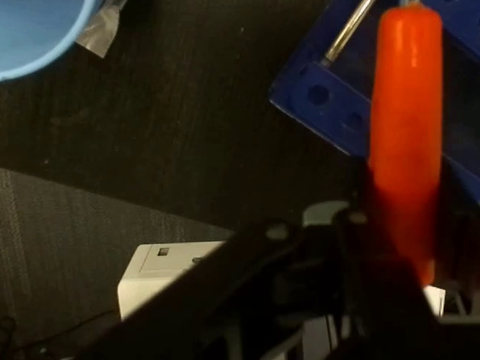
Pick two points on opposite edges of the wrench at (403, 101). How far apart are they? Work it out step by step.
Actual size ≈ 2.1 cm
Edge pixels: (371, 101), (443, 103)
Apparent size = √((443 − 371)² + (103 − 101)²) = 72 px
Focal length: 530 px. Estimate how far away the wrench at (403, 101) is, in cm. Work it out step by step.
Depth = focal length × actual size ÷ apparent size = 530 × 2.1 ÷ 72 = 15.5 cm
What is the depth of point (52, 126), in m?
0.329
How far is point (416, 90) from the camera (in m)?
0.152
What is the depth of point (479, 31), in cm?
24.2
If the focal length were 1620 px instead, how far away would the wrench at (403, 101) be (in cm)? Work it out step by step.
Depth = focal length × actual size ÷ apparent size = 1620 × 2.1 ÷ 72 = 47.2 cm
